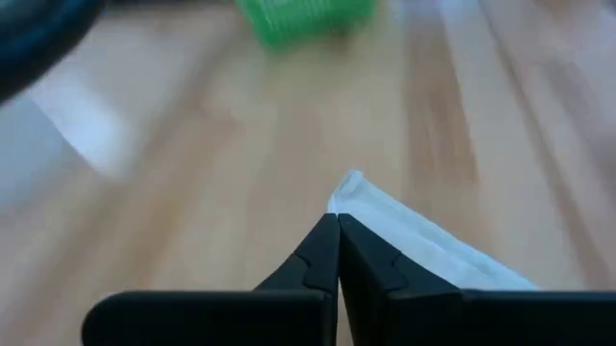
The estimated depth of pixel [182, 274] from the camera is 16.0 centimeters.
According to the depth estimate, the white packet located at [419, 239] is 15.1 centimeters from the camera.
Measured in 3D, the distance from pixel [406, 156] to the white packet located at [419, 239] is 5.7 centimeters.
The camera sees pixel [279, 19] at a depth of 31.6 centimeters.
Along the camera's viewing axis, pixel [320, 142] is 20.7 centimeters out.
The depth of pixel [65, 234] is 19.0 centimeters.
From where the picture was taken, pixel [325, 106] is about 23.1 centimeters away.
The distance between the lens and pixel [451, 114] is 20.4 centimeters.
